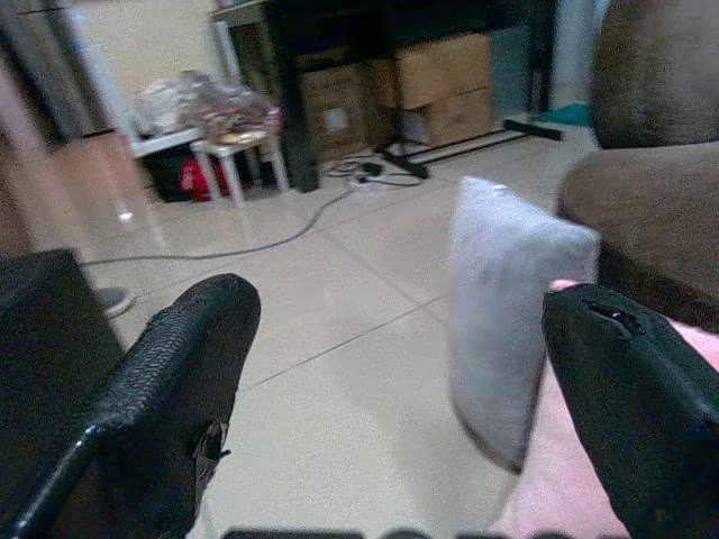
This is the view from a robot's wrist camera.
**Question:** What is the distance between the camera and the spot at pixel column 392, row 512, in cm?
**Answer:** 67.1

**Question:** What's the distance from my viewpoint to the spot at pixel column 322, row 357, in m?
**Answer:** 0.970

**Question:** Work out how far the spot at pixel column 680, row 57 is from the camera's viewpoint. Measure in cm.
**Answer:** 65.7

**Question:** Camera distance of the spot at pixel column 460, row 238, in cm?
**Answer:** 64.8

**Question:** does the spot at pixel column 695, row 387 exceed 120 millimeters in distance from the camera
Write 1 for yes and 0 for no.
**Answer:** 0

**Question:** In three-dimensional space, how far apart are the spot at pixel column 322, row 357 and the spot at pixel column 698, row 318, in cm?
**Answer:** 67.8

